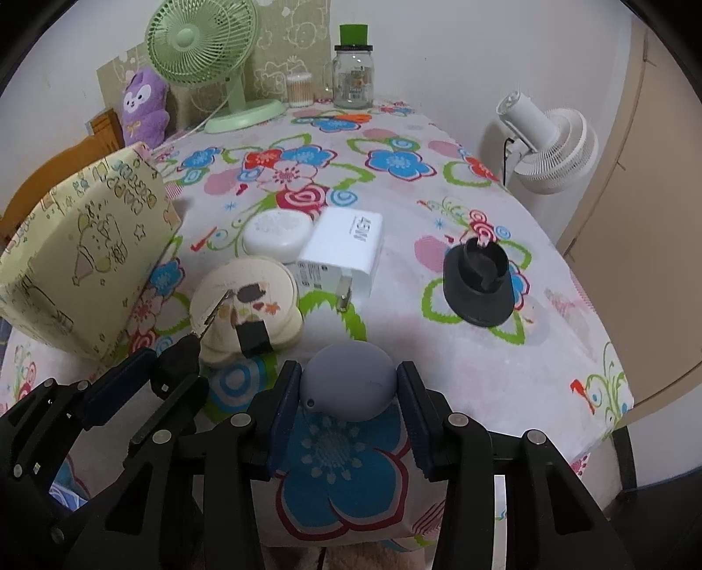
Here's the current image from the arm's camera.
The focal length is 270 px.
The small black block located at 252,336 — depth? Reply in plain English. Maybe 14.6 cm.
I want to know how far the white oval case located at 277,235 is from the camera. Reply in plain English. 17.8 cm.
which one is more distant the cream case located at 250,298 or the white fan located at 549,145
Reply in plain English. Probably the white fan.
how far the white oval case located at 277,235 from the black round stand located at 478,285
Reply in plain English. My estimate is 14.0 cm.
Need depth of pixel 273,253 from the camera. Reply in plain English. 17.7 cm.
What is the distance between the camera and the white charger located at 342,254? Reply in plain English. 15.7 cm or so.
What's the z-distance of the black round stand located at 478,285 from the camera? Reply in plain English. I'd say 16.4 cm.
